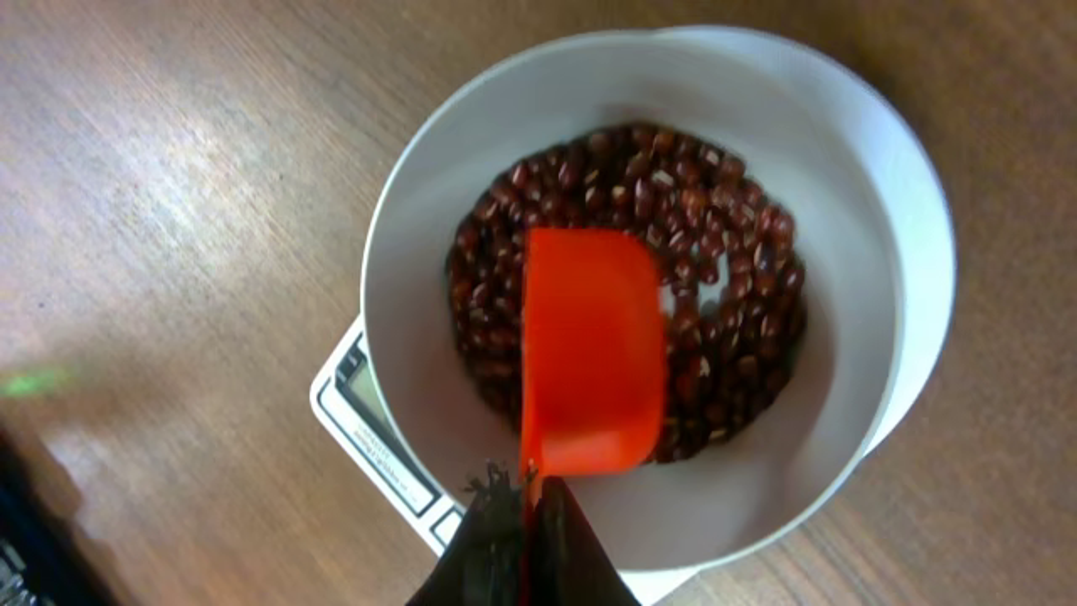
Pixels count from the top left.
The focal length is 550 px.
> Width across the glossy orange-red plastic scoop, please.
About 2.9 cm
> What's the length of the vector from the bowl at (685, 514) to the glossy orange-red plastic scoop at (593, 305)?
About 6.5 cm
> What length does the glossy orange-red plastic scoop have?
About 5.1 cm
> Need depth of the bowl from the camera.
About 13.5 cm
